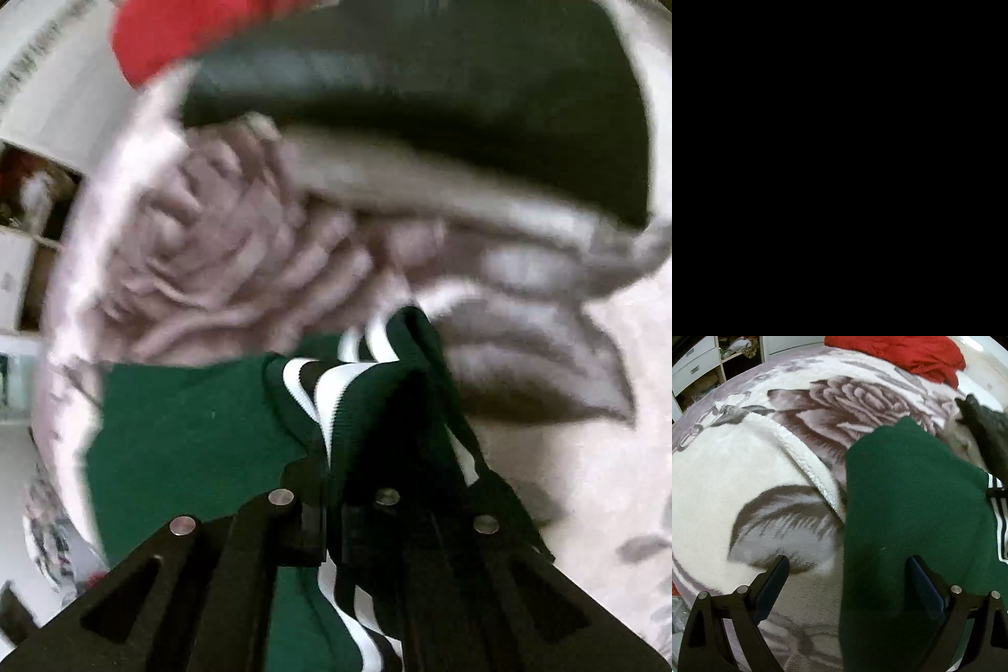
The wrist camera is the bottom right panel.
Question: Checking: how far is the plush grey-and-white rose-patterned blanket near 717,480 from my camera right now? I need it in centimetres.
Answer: 21.6 cm

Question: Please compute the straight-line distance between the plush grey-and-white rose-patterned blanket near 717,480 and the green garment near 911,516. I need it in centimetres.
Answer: 29.7 cm

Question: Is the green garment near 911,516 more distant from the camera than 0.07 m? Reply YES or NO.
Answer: YES

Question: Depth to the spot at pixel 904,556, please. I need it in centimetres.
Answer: 10.8 cm

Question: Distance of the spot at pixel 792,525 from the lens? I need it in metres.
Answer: 0.211 m

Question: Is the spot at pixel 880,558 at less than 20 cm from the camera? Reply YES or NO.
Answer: YES

